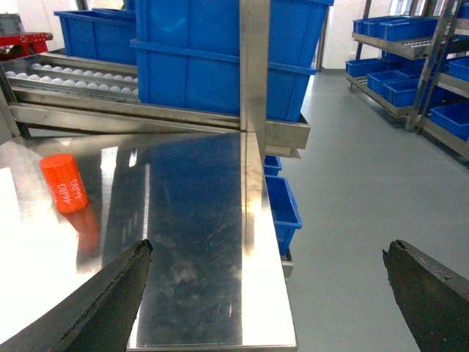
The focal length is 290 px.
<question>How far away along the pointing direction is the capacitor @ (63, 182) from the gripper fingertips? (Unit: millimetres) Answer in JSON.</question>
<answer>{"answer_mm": 298}</answer>
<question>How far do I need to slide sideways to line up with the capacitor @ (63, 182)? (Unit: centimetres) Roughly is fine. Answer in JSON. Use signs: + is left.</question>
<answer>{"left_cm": 28}</answer>
